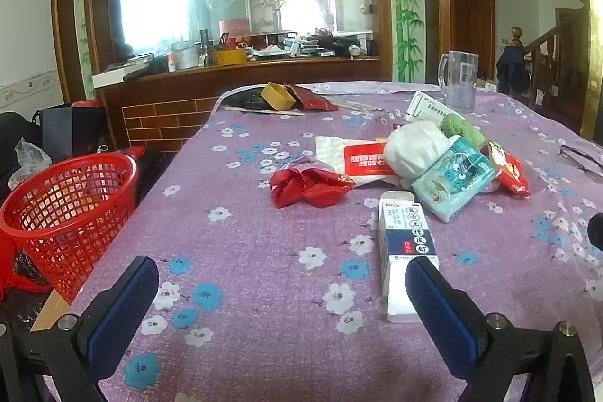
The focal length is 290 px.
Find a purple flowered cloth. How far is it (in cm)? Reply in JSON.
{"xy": [265, 356], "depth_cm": 14.7}
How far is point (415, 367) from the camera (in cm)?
12.7
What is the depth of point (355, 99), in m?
0.716
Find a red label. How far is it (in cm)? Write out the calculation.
Position in the image: (364, 159)
Endpoints: (367, 143), (370, 175)
Apparent size = √((370 − 367)² + (175 − 143)²) = 32 px
True size ≈ 3.6 cm
Depth = focal length × true size ÷ apparent size = 290 × 3.6 ÷ 32 = 32.6 cm
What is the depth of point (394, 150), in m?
0.268
